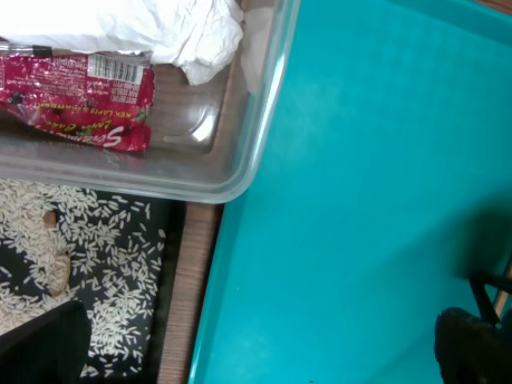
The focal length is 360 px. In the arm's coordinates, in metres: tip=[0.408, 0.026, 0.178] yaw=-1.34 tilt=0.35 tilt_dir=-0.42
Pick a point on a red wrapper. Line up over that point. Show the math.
Red wrapper: at (78, 95)
Where the gripper would land: (210, 196)
Offset right in the picture ≈ -0.081 m
Offset up in the picture ≈ 0.069 m
Picture right, in the arm's axes = (cos(yaw), sin(yaw)) = (cos(-1.34), sin(-1.34)) = (0.229, -0.973)
Picture up, in the arm's axes = (-sin(yaw), cos(yaw)) = (0.973, 0.229)
Move = offset right · picture right + offset up · picture up = -0.081 · (0.229, -0.973) + 0.069 · (0.973, 0.229) = (0.049, 0.095) m
Target = tip + move = (0.408, 0.026) + (0.049, 0.095) = (0.457, 0.121) m
Length of the move = √(0.049² + 0.095²) = 0.107 m
Already lined up (within 0.02 m)? 0.107 ≥ 0.02, so no
